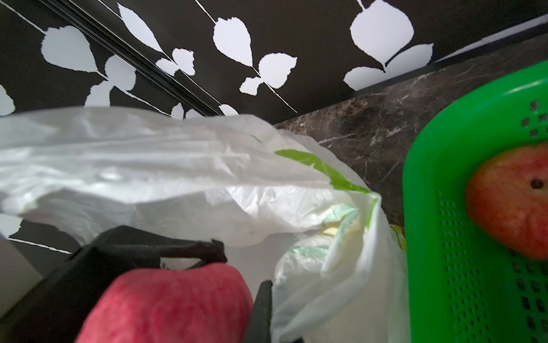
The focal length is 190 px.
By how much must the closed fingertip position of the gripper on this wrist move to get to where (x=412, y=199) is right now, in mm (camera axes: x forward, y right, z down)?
(47, 99, -35)

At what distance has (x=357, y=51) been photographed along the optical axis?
1.077 ft

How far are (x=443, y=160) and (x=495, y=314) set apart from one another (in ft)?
0.38

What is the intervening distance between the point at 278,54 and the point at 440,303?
414 millimetres

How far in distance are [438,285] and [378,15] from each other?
12.68 inches

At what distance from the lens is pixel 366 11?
275mm

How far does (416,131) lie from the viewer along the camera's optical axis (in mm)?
254

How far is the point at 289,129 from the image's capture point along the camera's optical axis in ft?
1.56

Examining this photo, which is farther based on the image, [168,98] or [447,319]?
[168,98]

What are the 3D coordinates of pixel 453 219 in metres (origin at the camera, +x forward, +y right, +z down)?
(0.149, 0.142, 0.031)

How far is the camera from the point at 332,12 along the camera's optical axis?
29.1 cm

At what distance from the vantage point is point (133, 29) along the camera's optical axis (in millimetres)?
465

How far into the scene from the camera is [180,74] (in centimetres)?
55.8

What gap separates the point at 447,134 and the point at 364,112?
19.9 cm

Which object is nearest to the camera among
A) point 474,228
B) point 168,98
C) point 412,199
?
point 412,199

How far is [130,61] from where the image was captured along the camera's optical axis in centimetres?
54.3

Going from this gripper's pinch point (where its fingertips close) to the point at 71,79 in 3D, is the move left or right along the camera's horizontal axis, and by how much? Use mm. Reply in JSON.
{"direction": "left", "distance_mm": 503}

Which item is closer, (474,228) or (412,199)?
(412,199)

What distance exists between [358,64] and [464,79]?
0.16 meters

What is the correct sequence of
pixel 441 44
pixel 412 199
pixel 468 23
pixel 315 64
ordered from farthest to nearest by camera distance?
pixel 315 64
pixel 441 44
pixel 468 23
pixel 412 199

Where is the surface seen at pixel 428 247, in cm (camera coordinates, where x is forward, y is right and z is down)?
(12.6, 10.3, 4.4)

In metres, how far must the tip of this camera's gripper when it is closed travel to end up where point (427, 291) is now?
0.09

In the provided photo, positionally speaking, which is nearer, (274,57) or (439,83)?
(439,83)

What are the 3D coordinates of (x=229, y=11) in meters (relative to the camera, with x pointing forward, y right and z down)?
(0.344, -0.074, -0.275)

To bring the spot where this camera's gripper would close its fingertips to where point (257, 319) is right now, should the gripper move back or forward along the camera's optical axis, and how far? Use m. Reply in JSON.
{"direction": "back", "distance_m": 0.029}

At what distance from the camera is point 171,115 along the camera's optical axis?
615 mm

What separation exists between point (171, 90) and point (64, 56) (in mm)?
236
